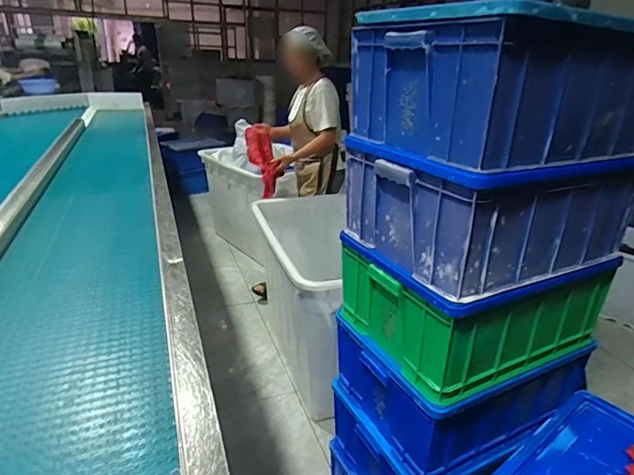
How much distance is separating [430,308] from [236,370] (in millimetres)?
1424

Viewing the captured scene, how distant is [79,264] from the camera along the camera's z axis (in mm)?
1134

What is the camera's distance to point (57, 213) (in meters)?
1.414

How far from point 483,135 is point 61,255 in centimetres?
107.2

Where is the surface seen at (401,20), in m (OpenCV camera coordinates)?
(0.149, -0.382, 0.770)

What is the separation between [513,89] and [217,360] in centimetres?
177.2

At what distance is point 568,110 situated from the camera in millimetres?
734

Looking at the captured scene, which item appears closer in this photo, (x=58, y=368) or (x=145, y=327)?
(x=58, y=368)

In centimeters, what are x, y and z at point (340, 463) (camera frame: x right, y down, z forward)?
(7.1, 68.4, 132.9)

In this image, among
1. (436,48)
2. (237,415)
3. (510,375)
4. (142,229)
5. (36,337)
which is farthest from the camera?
(237,415)

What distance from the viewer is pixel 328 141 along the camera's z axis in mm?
2327

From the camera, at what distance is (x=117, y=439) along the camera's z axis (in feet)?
2.105

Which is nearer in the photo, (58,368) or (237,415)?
(58,368)

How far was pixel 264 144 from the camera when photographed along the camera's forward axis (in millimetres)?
2466

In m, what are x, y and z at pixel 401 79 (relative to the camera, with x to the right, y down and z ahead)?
(0.158, -0.294, 0.811)

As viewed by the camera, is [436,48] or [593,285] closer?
[436,48]

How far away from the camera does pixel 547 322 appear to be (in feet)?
3.233

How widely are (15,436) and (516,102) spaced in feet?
2.929

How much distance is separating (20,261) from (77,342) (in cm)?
42.6

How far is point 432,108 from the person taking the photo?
764 mm

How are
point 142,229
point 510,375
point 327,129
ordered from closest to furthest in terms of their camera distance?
point 510,375 → point 142,229 → point 327,129

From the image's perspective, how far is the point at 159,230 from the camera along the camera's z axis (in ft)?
4.043

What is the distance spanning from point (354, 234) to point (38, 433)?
0.708m
